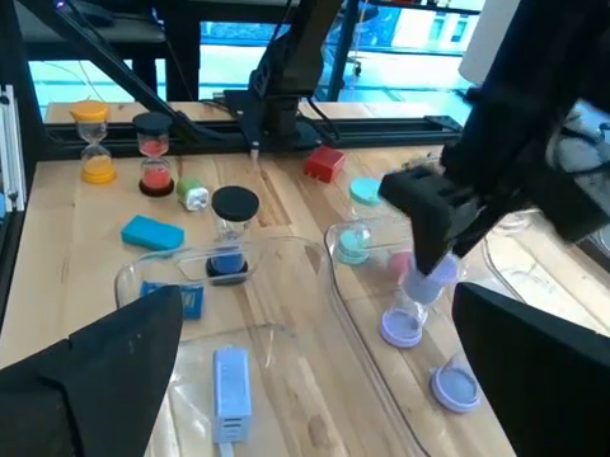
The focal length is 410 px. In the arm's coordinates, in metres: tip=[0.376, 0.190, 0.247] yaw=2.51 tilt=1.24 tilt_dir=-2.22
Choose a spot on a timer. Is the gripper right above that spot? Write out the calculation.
Timer: pixel (417, 298)
Spot straight below the gripper: below the picture
Gap right in the picture ≈ 0.122 m
Gap up in the picture ≈ 0.179 m
Picture right, in the arm's axes = (cos(yaw), sin(yaw)) = (cos(2.51), sin(2.51)) = (-0.807, 0.590)
Picture up, in the arm's axes = (-sin(yaw), cos(yaw)) = (-0.590, -0.807)
Move = gap right · picture right + gap up · picture up = 0.122 · (-0.807, 0.590) + 0.179 · (-0.590, -0.807) = (-0.204, -0.072) m
Goal = tip + move = (0.376, 0.190) + (-0.204, -0.072) = (0.172, 0.118) m
Distance to move = √((-0.204)² + (-0.072)²) = 0.216 m
Lined up (within 0.02 m)? 0.216 ≥ 0.02, so no
